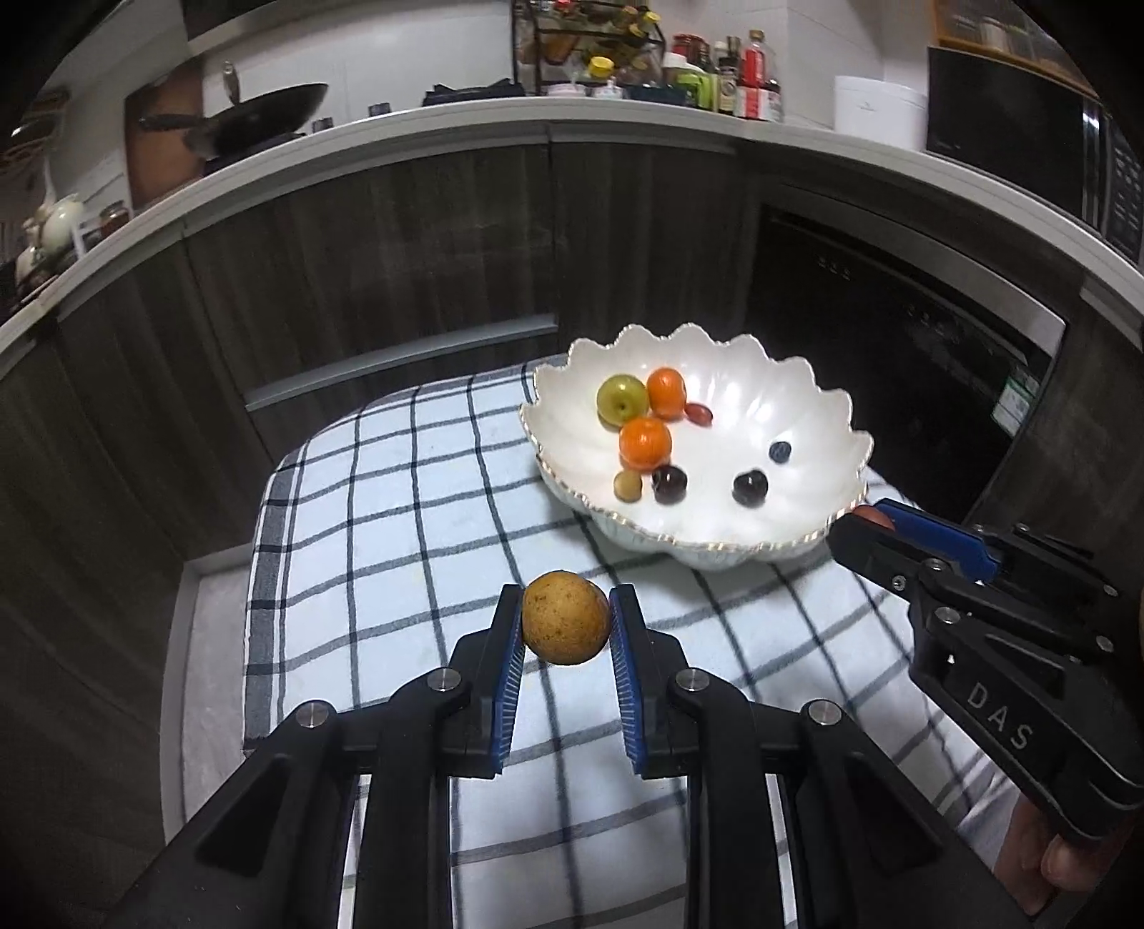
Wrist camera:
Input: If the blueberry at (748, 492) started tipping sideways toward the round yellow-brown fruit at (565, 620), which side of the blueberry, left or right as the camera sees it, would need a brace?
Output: left
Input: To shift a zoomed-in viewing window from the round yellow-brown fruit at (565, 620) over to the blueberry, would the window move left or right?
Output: right
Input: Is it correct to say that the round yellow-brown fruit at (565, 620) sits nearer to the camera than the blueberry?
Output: yes
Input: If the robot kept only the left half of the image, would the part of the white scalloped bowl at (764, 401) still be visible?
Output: no
